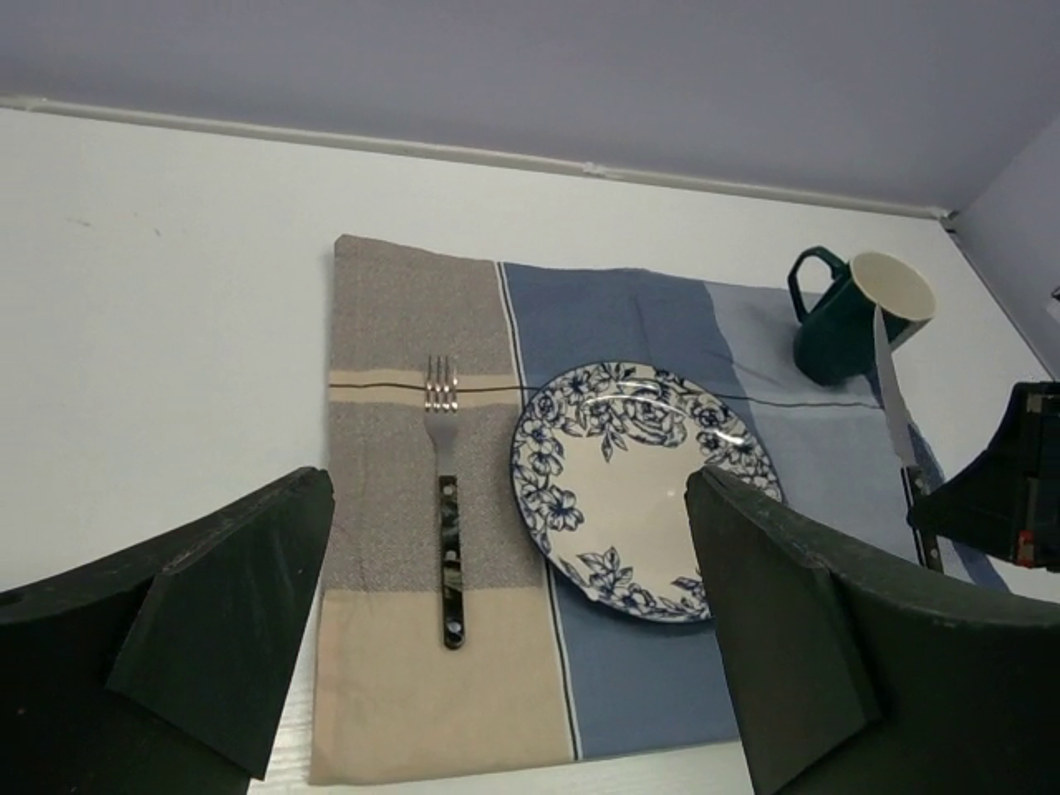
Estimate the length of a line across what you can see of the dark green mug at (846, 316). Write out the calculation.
Physical size ≈ 11.5 cm
Edge pixels: (797, 316), (933, 316)
Size in the image = 933 − 797 = 136 px
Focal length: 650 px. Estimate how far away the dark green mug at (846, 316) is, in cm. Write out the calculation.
Distance from the camera = focal length × physical size / size in the image = 650 × 11.5 / 136 = 55.0 cm
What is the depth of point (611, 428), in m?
0.515
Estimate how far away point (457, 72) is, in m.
0.632
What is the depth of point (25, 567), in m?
0.363
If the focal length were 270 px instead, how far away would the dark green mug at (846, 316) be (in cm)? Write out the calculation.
Distance from the camera = focal length × physical size / size in the image = 270 × 11.5 / 136 = 22.8 cm
